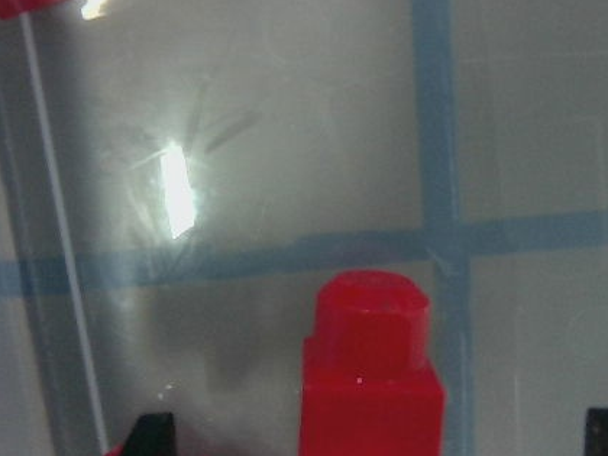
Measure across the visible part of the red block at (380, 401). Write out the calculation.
True span ≈ 3.1 cm
Opposite edges: (301, 398), (444, 404)
Span in the image = √((444 − 301)² + (404 − 398)²) = 143 px
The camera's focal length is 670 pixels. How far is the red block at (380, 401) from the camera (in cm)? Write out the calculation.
Distance = focal length × true span / span in the image = 670 × 3.1 / 143 = 14.5 cm
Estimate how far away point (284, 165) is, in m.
0.173
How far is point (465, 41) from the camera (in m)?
0.170
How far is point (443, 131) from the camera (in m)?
0.174
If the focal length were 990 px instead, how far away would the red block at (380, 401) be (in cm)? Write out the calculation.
Distance = focal length × true span / span in the image = 990 × 3.1 / 143 = 21.5 cm
